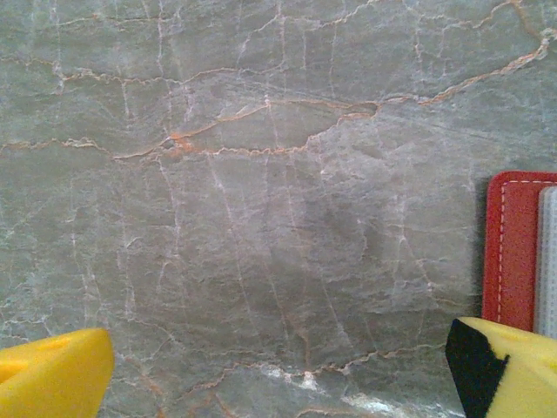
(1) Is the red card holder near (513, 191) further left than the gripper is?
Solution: No
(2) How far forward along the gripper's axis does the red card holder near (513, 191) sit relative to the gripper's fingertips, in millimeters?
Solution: 27 mm
